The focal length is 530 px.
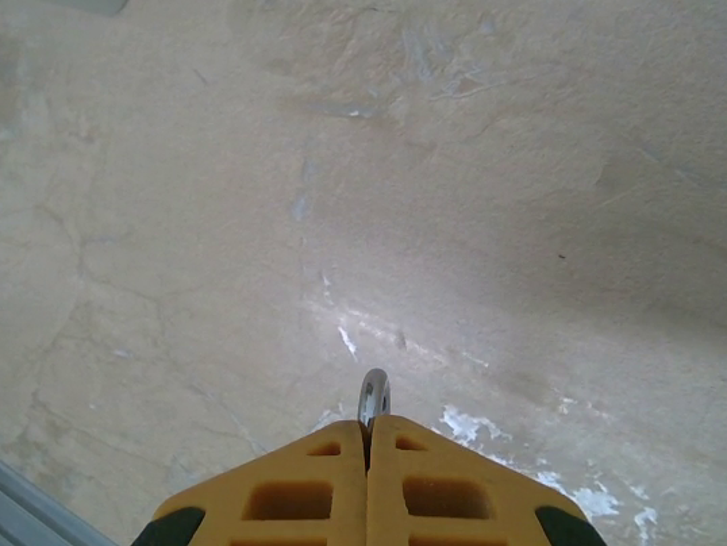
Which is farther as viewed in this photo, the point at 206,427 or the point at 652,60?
the point at 206,427

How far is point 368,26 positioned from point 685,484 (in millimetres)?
143

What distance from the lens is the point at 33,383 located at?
10.14 inches

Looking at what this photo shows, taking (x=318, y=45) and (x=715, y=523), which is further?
(x=318, y=45)

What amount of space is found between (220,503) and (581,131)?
110mm

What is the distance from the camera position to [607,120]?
12.2 cm

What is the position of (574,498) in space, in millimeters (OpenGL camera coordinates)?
(57, -60, -144)

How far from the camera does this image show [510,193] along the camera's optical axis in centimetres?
13.6

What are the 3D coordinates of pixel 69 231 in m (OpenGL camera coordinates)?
(-0.123, 0.017, -0.222)

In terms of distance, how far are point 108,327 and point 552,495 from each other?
202mm

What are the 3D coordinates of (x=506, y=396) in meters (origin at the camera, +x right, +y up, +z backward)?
(0.039, -0.034, -0.147)

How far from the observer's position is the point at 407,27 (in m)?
0.139

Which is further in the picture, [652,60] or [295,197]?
[295,197]

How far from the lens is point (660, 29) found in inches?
4.46

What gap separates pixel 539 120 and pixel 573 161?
1.3 cm

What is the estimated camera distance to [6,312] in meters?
0.257

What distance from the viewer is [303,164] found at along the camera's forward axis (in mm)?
163

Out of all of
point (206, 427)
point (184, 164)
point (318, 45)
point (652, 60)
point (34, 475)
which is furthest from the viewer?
point (34, 475)

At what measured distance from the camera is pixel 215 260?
18.7 cm

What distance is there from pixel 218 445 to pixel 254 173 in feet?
0.345

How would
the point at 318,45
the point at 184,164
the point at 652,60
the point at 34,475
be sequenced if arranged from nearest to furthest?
the point at 652,60
the point at 318,45
the point at 184,164
the point at 34,475

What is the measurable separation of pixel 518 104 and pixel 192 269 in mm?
125

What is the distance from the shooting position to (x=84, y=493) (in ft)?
0.836
